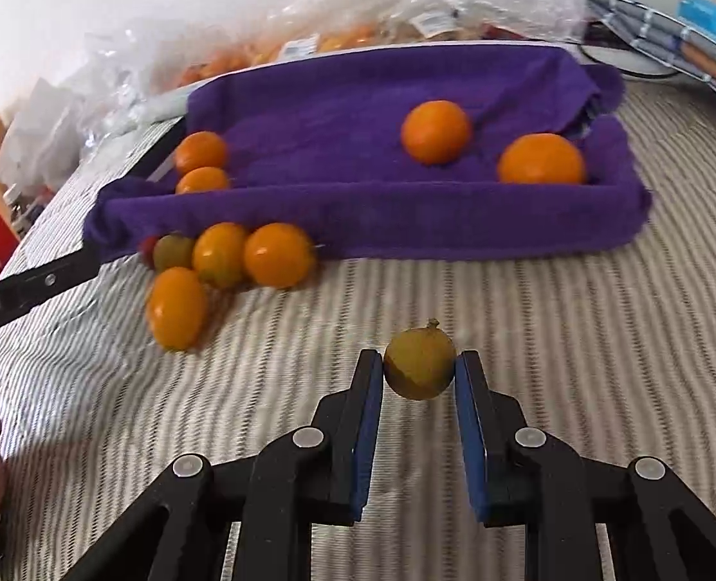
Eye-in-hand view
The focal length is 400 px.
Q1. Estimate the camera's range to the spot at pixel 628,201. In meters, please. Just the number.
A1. 0.139

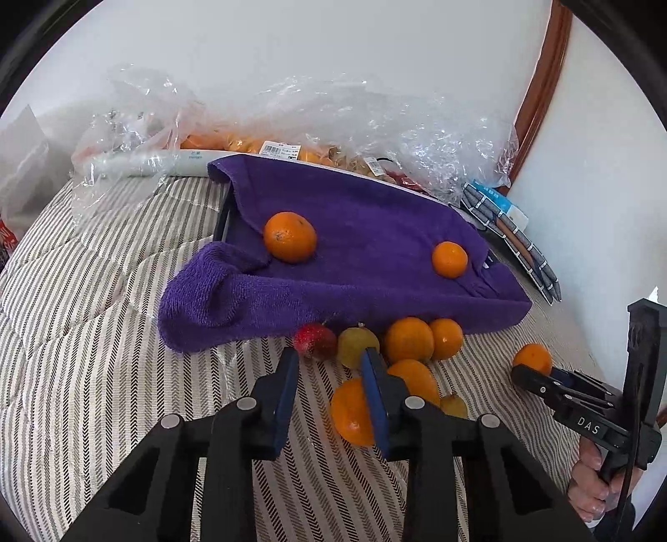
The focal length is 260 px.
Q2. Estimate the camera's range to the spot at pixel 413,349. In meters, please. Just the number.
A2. 0.151

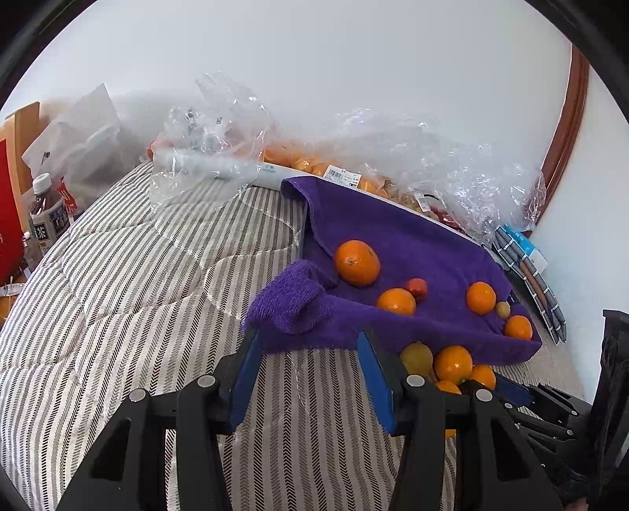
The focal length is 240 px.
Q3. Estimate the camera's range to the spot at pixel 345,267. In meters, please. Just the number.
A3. 0.198

